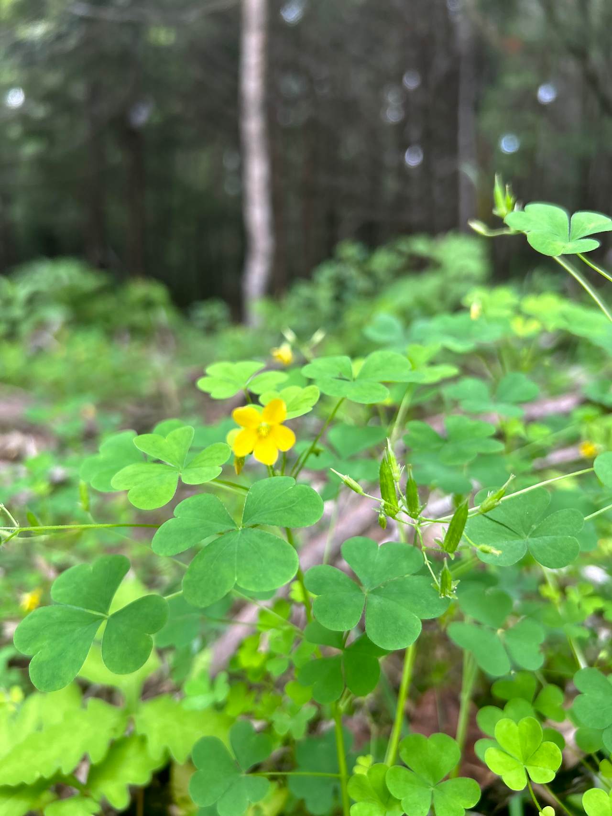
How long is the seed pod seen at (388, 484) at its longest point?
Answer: 1.0 cm
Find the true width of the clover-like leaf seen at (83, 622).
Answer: 2.3 cm
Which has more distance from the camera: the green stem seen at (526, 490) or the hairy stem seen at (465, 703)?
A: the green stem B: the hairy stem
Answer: B
